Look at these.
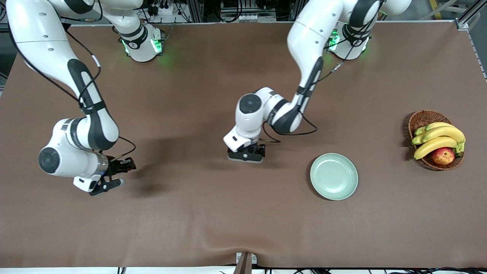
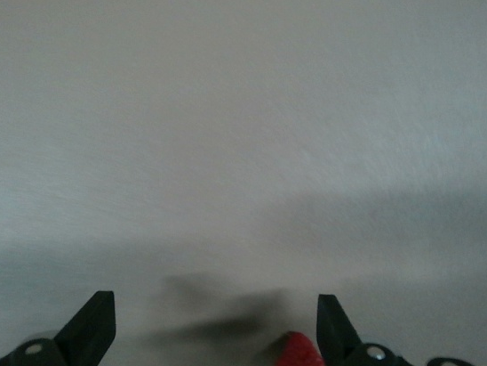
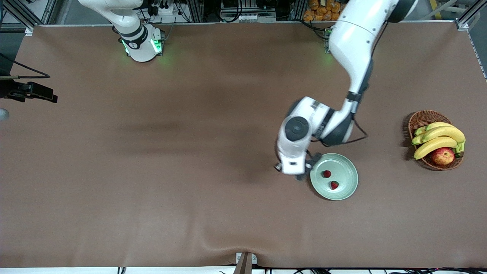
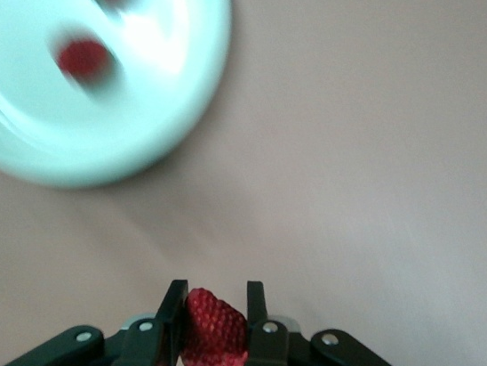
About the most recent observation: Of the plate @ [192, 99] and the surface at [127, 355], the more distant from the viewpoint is the plate @ [192, 99].
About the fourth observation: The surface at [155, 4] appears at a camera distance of 21.4 cm.
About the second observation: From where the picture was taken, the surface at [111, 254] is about 18.3 cm away.
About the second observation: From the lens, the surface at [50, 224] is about 18.4 cm away.
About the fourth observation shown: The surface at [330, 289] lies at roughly 22.8 cm from the camera.
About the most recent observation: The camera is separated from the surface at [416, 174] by 22.1 cm.
